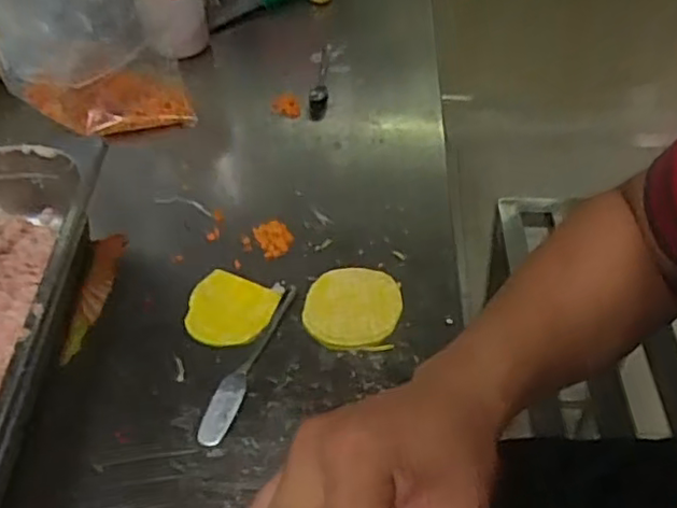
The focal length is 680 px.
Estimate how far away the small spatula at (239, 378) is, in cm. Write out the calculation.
Edges: (288, 287), (207, 448)
Real span ≈ 12.4 cm
Span in pixels = sqrt((288 - 207)^2 + (448 - 287)^2) = 180 px
Distance from the camera = focal length * real span / span in pixels = 680 * 12.4 / 180 = 46.8 cm
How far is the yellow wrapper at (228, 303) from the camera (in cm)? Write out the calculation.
Edges: (189, 298), (269, 321)
Real span ≈ 6.2 cm
Span in pixels = sqrt((269 - 189)^2 + (321 - 298)^2) = 83 px
Distance from the camera = focal length * real span / span in pixels = 680 * 6.2 / 83 = 50.8 cm
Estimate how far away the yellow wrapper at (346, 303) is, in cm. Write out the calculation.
Edges: (302, 309), (403, 309)
Real span ≈ 7.5 cm
Span in pixels = 403 - 302 = 101 px
Distance from the camera = focal length * real span / span in pixels = 680 * 7.5 / 101 = 50.5 cm
